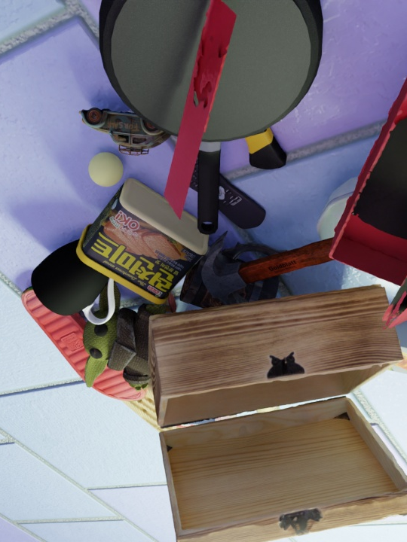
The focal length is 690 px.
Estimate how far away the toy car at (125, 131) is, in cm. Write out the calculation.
Opposite edges: (82, 109), (150, 149)
Physical size ≈ 8.5 cm
Apparent size = √((150 − 82)² + (149 − 109)²) = 79 px
Depth = focal length × physical size ÷ apparent size = 690 × 8.5 ÷ 79 = 74.2 cm
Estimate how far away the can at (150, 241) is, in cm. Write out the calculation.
Opposite edges: (99, 214), (187, 270)
Physical size ≈ 13.0 cm
Apparent size = √((187 − 99)² + (270 − 214)²) = 104 px
Depth = focal length × physical size ÷ apparent size = 690 × 13.0 ÷ 104 = 86.2 cm
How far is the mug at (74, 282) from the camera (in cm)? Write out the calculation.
Opposite edges: (41, 303), (87, 265)
Physical size ≈ 8.0 cm
Apparent size = √((87 − 41)² + (303 − 265)²) = 60 px
Depth = focal length × physical size ÷ apparent size = 690 × 8.0 ÷ 60 = 92.0 cm
